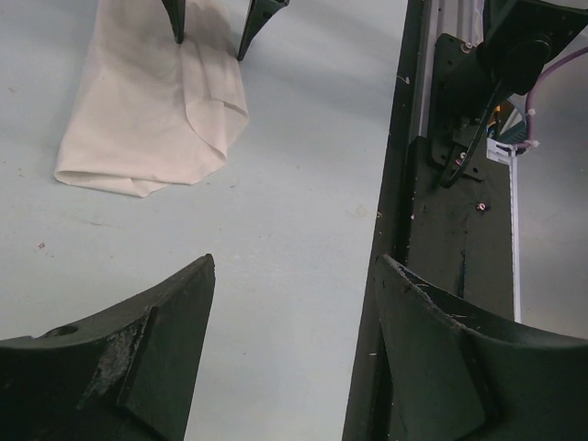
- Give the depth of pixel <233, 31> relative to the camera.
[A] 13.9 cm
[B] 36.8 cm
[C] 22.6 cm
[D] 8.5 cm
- B
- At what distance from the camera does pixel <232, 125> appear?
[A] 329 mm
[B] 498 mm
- A
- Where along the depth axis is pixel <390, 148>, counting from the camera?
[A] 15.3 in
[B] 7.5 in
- A
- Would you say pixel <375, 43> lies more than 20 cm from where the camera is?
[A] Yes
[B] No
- A
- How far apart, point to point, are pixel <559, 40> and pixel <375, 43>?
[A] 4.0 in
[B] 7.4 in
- B
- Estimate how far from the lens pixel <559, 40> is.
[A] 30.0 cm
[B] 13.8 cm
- A
